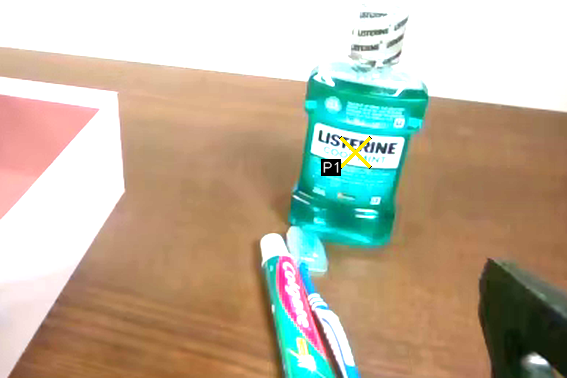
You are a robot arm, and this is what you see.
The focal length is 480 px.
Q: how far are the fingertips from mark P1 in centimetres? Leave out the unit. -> 24.2
